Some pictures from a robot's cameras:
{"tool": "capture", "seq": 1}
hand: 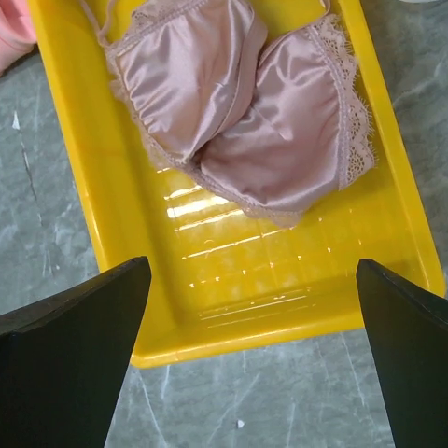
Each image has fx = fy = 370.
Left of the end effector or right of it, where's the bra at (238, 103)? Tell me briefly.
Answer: Left, no doubt.
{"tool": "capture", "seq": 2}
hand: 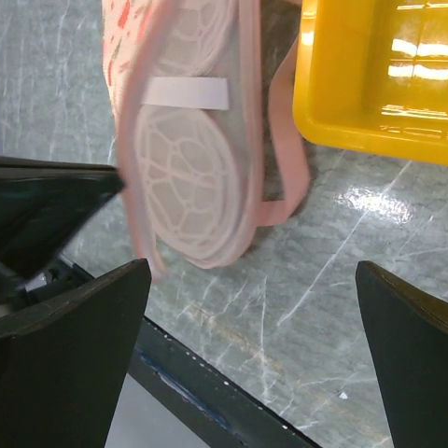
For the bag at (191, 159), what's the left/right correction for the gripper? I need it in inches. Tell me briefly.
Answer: Looks like 2.2 inches to the left.
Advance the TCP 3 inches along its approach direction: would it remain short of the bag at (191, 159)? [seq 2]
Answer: yes
